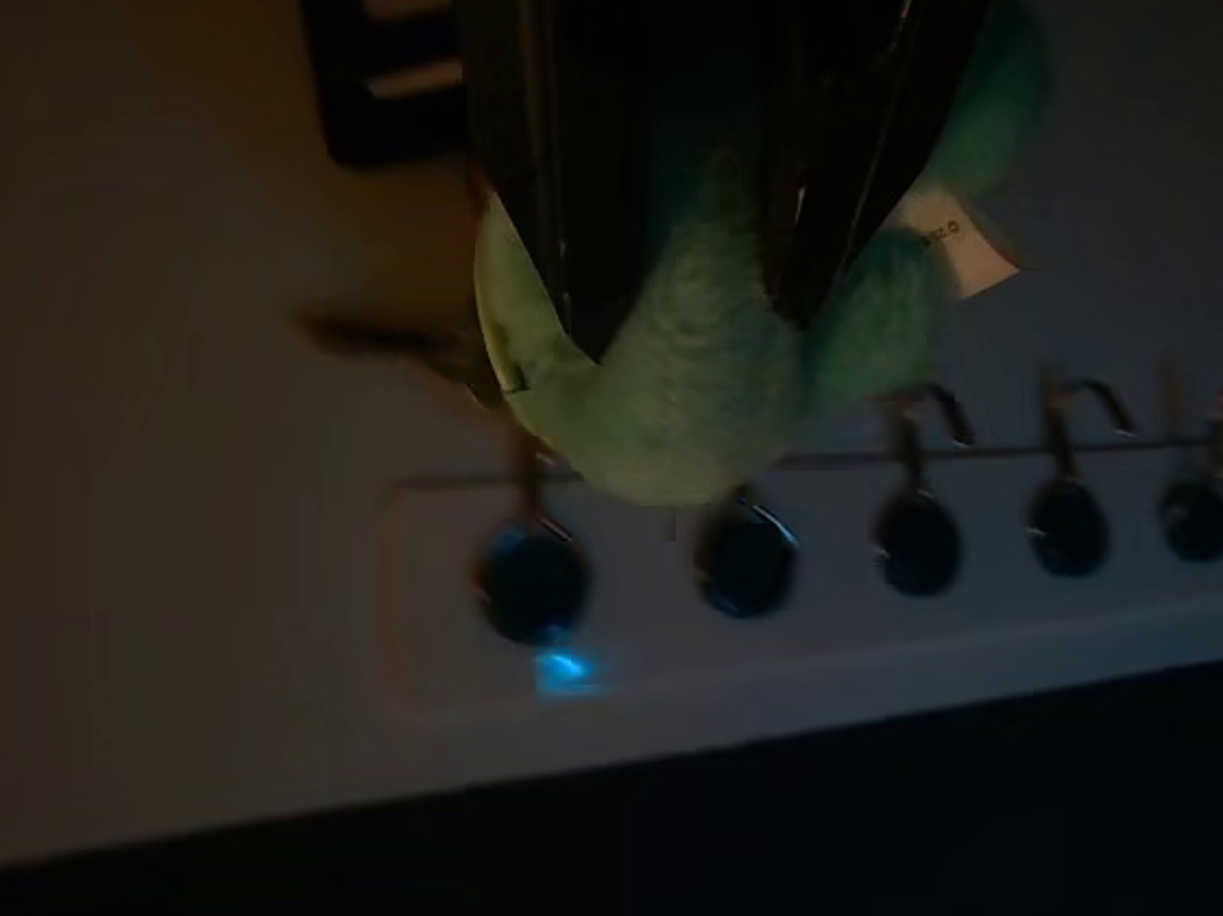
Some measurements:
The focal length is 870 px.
Q: What does the knobs near (742, 555) measure across (cm)?
A: 2.1 cm
Q: I want to know how far the knobs near (742, 555) is from the plush near (692, 380). (in cm)
A: 8.2 cm
